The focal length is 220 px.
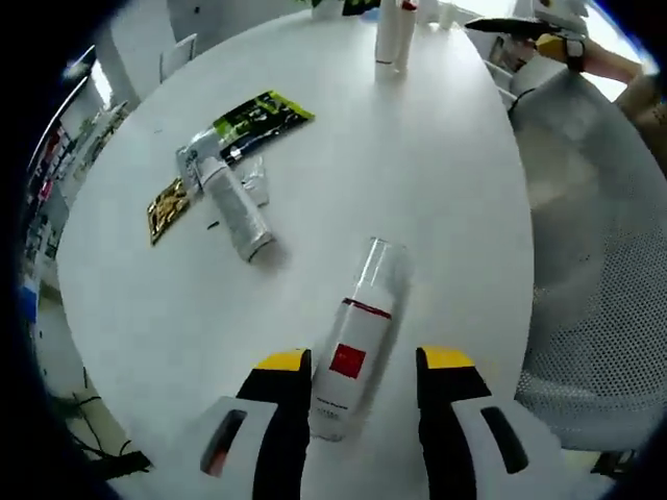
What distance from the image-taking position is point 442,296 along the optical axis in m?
0.142

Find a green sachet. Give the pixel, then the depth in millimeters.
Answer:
(255, 111), 212 millimeters

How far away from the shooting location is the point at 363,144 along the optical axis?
18.9cm

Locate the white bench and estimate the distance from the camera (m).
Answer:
(438, 189), 0.172 m

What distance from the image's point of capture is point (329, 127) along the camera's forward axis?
0.199m

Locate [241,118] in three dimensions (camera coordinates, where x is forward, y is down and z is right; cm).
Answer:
(20.9, -17.2, -14.3)

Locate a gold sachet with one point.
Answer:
[167,205]

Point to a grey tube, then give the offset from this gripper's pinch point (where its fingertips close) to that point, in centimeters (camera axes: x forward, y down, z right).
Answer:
(232, 205), offset (0.7, -8.5, -8.1)

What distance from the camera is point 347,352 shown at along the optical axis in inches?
4.06

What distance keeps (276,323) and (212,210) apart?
0.119 metres

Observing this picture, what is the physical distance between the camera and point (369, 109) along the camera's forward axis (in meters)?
0.210

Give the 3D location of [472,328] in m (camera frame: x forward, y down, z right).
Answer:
(0.134, 0.051, 0.082)

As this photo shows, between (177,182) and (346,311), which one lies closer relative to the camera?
(346,311)

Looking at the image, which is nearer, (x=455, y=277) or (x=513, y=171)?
(x=455, y=277)

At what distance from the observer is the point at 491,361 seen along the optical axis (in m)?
0.125

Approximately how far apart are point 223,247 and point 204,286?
36mm

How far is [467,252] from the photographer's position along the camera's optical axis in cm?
15.3

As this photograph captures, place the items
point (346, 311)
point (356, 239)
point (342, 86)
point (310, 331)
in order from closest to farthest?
point (346, 311) < point (310, 331) < point (356, 239) < point (342, 86)

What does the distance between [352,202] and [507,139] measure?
0.228 m

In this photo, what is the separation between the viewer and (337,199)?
16.8 cm

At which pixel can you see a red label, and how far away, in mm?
[347,361], 102 mm

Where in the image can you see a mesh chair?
[595,313]

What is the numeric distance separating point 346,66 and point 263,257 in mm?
335
